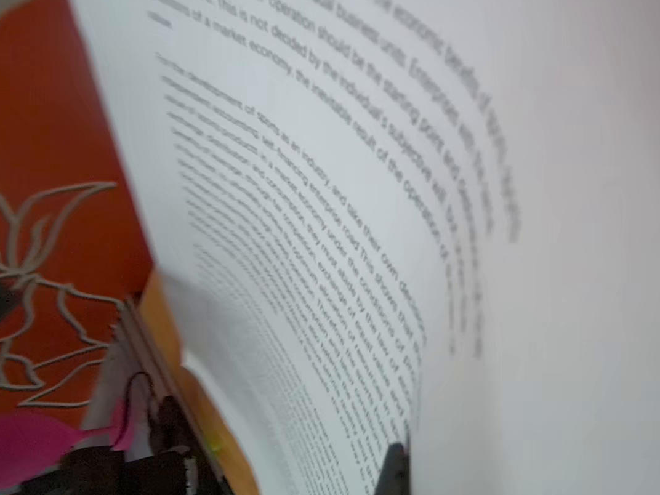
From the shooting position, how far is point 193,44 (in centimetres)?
12.5

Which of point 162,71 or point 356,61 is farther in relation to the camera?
point 162,71

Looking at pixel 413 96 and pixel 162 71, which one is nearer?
pixel 413 96

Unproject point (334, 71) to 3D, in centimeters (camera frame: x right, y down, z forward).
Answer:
(0.2, -3.6, 9.0)

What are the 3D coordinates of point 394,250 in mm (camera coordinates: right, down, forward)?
(15, 0, 93)

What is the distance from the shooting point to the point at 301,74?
99 mm

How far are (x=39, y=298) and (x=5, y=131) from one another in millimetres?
228

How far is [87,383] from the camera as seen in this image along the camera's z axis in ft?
2.601

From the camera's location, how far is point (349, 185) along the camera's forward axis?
0.330ft

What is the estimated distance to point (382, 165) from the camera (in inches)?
3.52

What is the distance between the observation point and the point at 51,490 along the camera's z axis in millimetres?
447

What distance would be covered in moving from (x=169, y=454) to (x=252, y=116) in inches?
19.51

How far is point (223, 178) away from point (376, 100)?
7.9 cm

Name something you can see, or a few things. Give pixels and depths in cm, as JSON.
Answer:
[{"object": "files", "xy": [281, 189], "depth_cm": 12.7}]

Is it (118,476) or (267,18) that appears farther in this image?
(118,476)

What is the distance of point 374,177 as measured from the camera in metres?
0.092

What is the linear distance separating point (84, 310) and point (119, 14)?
0.677 metres

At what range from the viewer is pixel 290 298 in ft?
0.477
